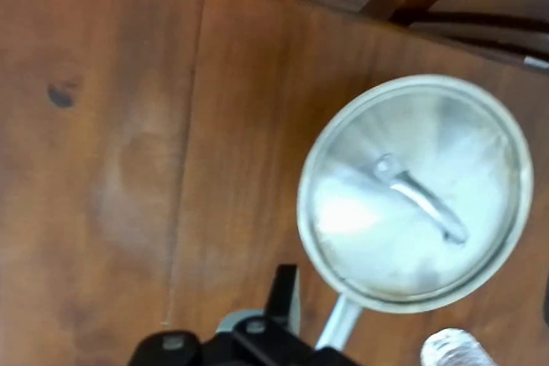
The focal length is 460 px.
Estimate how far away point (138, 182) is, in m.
0.40
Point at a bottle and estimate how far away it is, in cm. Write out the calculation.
Location: (455, 359)
Edges: (420, 355), (488, 355)
Span in the image = 488 − 420 = 68 px
True span ≈ 7.4 cm
Distance from the camera = focal length × true span ÷ span in the image = 460 × 7.4 ÷ 68 = 50.1 cm
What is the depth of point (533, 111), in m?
0.45
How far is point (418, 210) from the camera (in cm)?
36.1
